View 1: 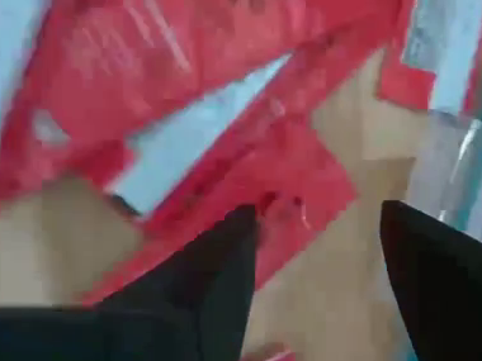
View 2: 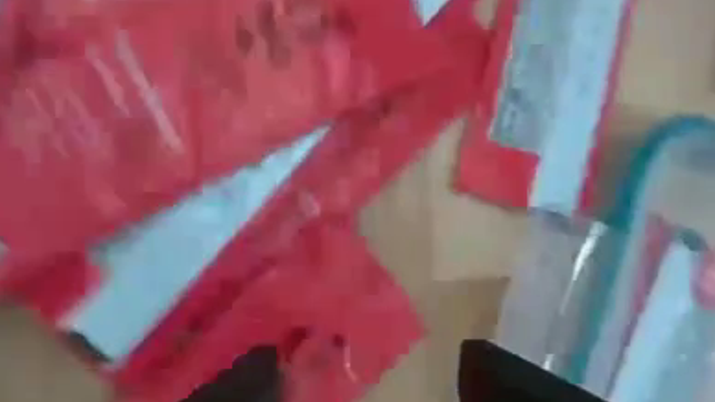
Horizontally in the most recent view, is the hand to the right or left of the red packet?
Left.
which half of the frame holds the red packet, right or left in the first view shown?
Right.
